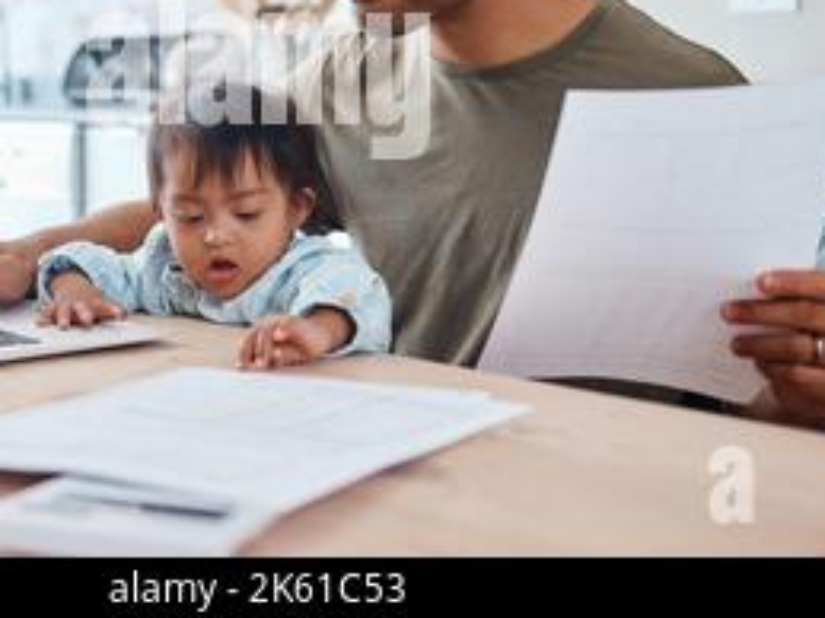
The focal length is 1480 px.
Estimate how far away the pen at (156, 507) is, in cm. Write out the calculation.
Edges: (65, 499), (229, 513)
Real size across the line of sight ~ 7.7 cm
Apparent size = sqrt((229 - 65)**2 + (513 - 499)**2) = 165 px
Distance from the camera = focal length * real size / apparent size = 1480 * 7.7 / 165 = 69.1 cm
